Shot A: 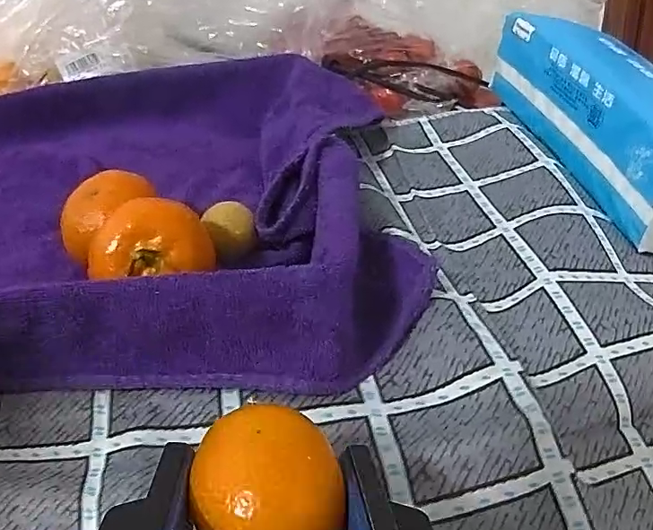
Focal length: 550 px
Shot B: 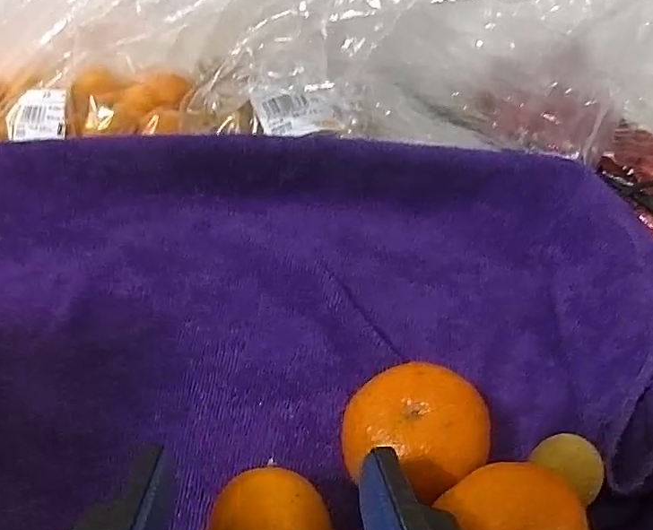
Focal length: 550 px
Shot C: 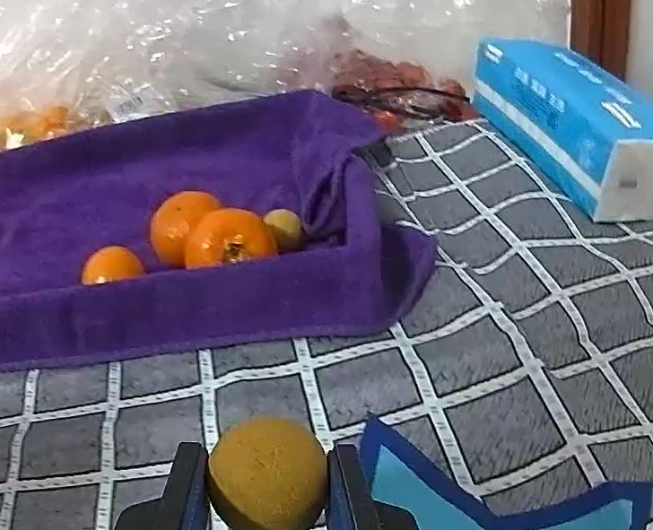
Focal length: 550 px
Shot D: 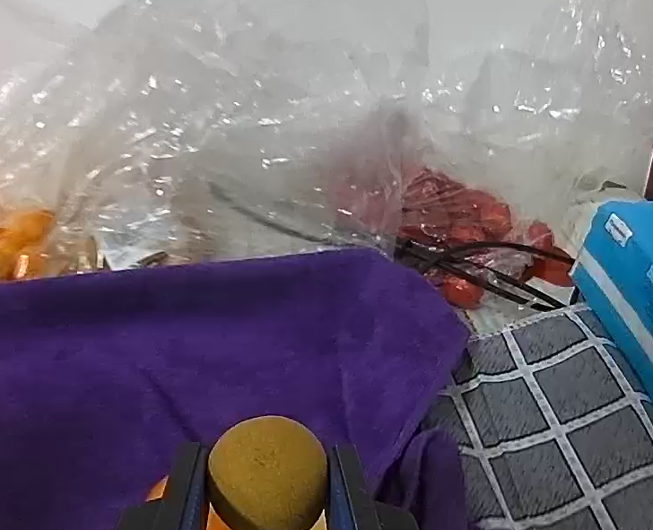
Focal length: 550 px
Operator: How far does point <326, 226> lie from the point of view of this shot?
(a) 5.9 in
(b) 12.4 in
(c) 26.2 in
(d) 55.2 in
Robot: (b) 12.4 in
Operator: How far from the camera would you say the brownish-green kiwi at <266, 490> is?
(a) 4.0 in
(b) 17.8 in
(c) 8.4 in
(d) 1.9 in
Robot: (a) 4.0 in
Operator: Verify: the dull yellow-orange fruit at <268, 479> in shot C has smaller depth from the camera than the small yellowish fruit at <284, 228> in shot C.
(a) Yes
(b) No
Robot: (a) Yes
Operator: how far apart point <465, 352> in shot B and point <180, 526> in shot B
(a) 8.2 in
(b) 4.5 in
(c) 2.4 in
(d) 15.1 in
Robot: (b) 4.5 in
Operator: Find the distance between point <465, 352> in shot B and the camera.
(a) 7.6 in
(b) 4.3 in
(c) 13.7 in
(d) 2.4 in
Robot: (a) 7.6 in
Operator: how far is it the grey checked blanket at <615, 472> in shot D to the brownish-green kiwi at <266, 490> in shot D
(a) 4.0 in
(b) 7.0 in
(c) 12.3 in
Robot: (b) 7.0 in
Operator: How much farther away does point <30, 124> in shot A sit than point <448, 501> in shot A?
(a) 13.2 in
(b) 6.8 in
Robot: (b) 6.8 in
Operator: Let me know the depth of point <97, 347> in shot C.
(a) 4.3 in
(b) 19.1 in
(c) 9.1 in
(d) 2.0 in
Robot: (c) 9.1 in
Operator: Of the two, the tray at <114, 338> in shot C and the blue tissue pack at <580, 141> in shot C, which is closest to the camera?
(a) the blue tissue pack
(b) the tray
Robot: (b) the tray
